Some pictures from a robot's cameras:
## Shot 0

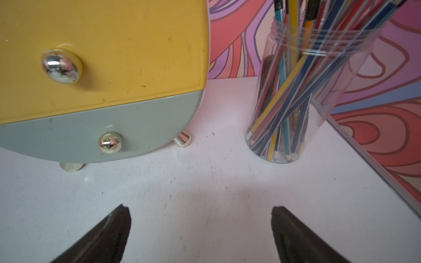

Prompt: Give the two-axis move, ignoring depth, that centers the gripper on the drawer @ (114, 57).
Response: Left 7.2 centimetres, up 8.4 centimetres.

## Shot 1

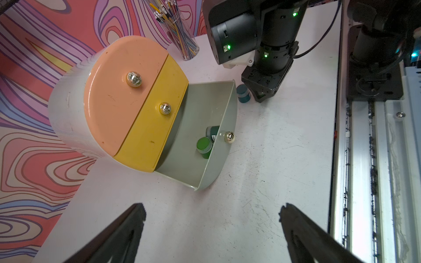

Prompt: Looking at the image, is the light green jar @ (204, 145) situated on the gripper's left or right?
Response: Left.

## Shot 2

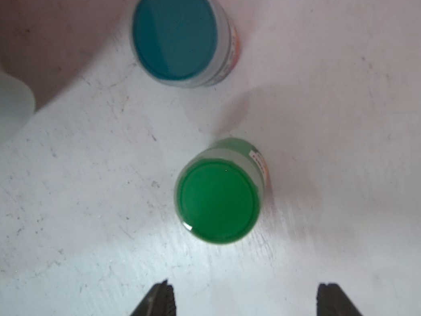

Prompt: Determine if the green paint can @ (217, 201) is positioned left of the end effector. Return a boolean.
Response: True

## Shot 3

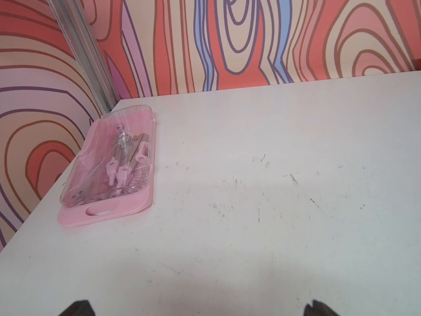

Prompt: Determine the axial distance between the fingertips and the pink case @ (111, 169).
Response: 20.5 centimetres.

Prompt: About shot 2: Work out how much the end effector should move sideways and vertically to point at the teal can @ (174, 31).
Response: Left 2.7 centimetres, up 7.9 centimetres.

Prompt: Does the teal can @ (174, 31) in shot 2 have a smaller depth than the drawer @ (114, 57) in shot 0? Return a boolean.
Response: True

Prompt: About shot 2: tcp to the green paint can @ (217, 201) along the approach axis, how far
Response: 2.1 centimetres.

